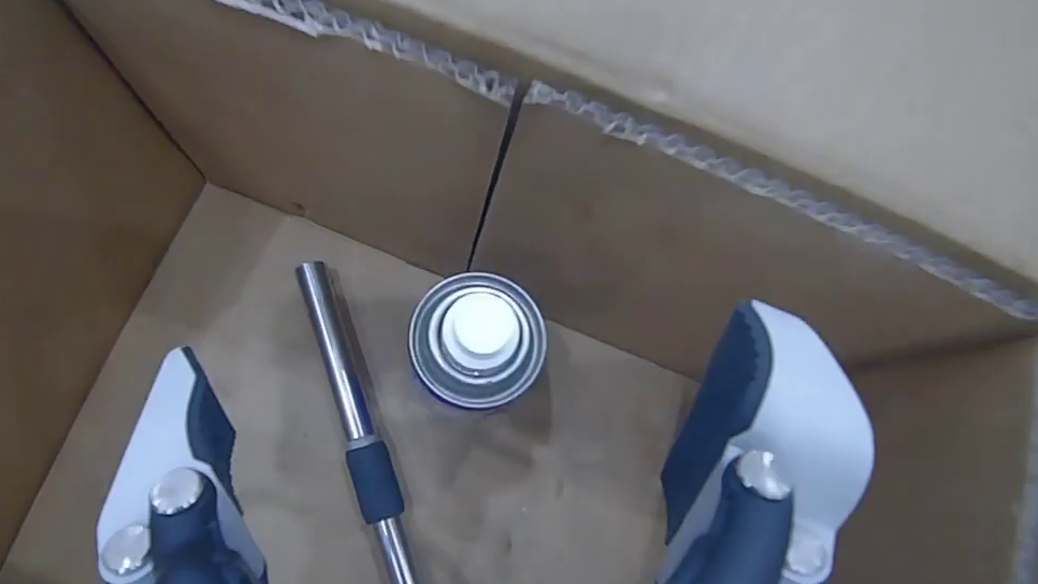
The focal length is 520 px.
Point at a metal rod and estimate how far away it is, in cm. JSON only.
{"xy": [316, 286], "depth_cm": 25.1}
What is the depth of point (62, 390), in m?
0.224
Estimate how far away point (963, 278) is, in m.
0.124
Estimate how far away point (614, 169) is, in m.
0.138
